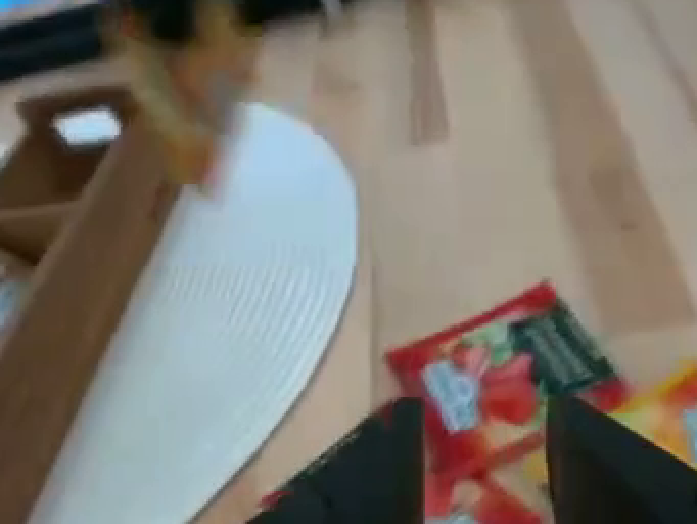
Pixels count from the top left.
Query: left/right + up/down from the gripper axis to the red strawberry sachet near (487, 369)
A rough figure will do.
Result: Right: 1 cm / down: 6 cm.
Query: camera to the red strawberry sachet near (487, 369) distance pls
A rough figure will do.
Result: 27 cm.
